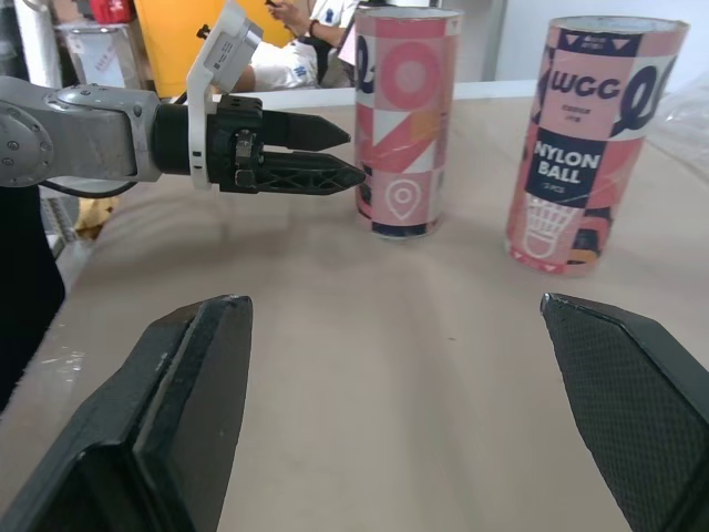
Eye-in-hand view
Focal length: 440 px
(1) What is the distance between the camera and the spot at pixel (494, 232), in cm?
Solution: 32.6
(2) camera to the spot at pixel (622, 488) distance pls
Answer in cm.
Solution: 7.3
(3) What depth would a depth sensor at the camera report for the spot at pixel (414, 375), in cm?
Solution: 21.7
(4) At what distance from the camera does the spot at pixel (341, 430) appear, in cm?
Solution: 19.1
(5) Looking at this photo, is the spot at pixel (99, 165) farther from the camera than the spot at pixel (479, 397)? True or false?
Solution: True.
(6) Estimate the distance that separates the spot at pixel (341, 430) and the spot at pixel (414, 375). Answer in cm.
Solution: 4.8
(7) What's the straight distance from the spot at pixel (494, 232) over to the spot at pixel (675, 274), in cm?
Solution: 11.8
